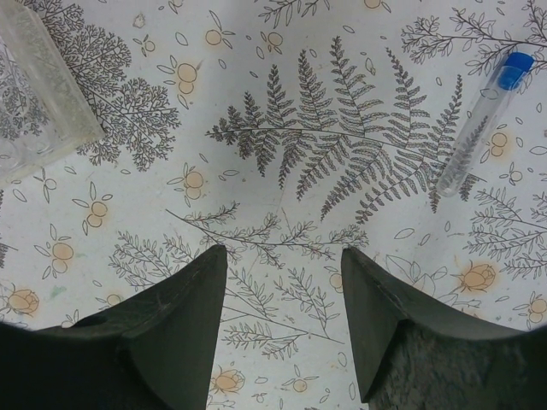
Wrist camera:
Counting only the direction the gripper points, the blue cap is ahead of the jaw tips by 10.1cm.
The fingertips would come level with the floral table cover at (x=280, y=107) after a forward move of 9.6cm.
